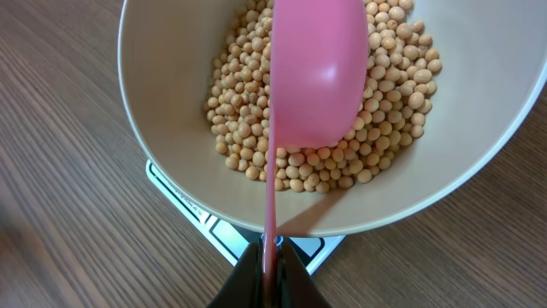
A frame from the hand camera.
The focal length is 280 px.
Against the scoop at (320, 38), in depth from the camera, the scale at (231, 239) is farther.
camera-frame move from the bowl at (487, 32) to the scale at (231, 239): 115 mm to the left, 109 mm down and 90 mm forward
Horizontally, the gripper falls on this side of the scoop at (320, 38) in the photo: left
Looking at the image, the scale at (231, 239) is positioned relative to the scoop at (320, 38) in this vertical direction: down.
